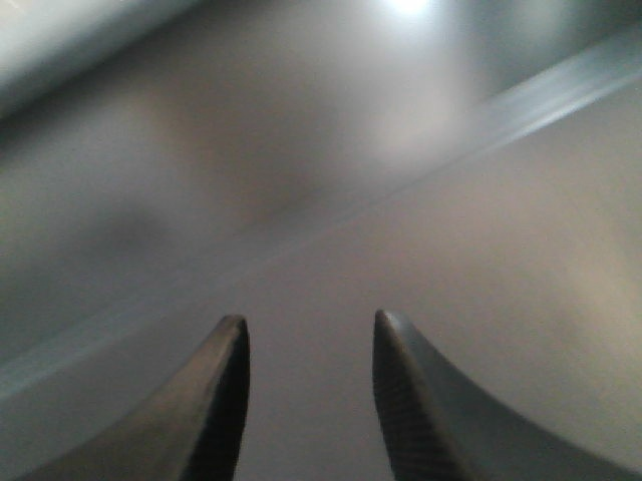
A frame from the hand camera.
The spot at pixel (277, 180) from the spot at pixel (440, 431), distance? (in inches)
Best guess: 15.4 in.
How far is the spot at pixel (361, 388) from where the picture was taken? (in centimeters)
Approximately 38.6 cm.
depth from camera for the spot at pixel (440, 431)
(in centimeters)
The depth is 6.8 cm.
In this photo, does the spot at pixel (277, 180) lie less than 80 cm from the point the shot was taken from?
Yes
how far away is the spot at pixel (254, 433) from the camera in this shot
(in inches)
15.5 in or so.
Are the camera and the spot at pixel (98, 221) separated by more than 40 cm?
Yes
